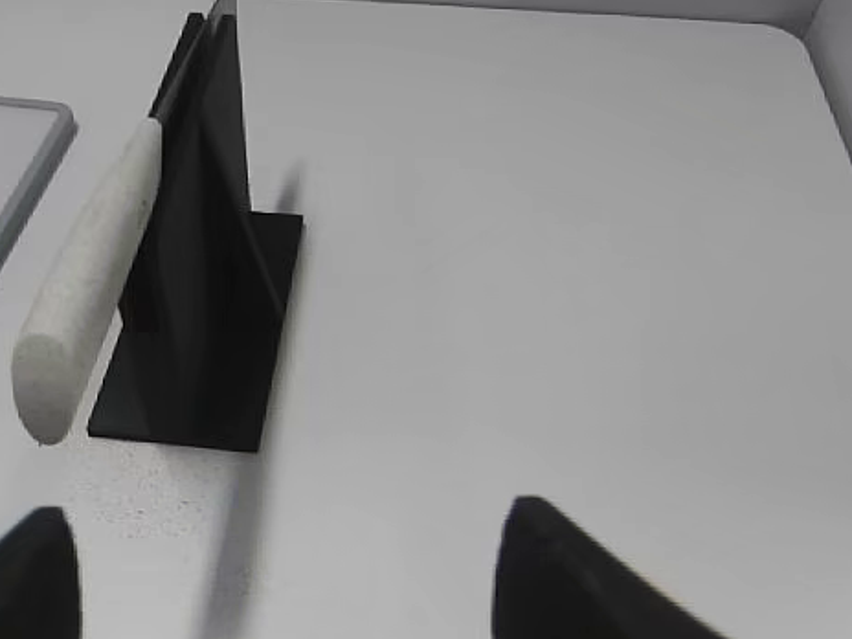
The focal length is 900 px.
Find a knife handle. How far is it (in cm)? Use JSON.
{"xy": [59, 346], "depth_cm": 24.9}
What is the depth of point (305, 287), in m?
0.47
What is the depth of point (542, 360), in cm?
43.4
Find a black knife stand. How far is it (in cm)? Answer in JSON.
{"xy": [206, 300], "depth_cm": 39.7}
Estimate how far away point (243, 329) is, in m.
0.44
